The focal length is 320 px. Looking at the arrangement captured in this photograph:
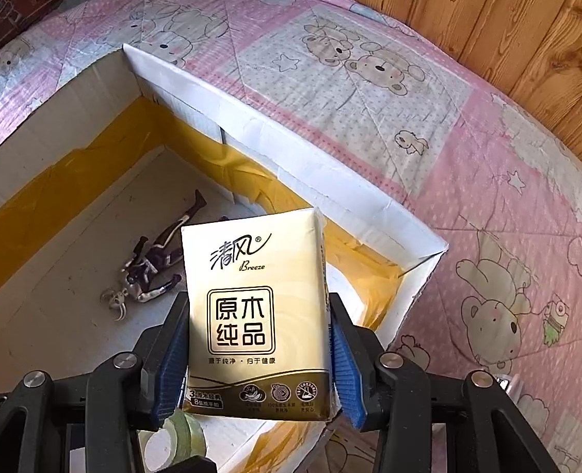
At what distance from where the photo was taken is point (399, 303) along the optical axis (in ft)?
0.446

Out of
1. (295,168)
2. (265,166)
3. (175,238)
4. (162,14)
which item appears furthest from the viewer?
(162,14)

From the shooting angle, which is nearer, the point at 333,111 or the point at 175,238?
the point at 175,238

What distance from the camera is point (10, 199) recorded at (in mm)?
148

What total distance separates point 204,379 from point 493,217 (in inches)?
11.66

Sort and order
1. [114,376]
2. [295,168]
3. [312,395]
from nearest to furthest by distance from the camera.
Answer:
1. [114,376]
2. [312,395]
3. [295,168]

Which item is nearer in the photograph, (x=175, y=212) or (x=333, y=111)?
(x=175, y=212)

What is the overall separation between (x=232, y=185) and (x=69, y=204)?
13.2 cm

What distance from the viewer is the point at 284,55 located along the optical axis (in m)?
0.327

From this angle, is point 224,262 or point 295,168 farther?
point 295,168

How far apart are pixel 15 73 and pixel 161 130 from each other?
37.7cm

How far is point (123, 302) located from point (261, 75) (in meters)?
0.266

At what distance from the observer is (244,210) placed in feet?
0.812

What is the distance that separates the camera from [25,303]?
0.205 metres

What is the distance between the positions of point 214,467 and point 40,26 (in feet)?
2.091

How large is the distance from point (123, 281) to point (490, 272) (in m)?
0.312

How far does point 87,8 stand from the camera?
34.1cm

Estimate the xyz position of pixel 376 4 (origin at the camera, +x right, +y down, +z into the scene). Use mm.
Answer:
(136, -333, 360)

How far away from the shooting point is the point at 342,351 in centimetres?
9.4

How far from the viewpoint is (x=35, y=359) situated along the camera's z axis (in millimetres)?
190

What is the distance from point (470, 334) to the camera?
9.04 inches

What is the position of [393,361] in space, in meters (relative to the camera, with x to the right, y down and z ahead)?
(0.029, 0.035, 0.082)

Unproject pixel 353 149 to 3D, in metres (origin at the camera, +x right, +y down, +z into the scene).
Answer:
(0.059, -0.080, 0.284)
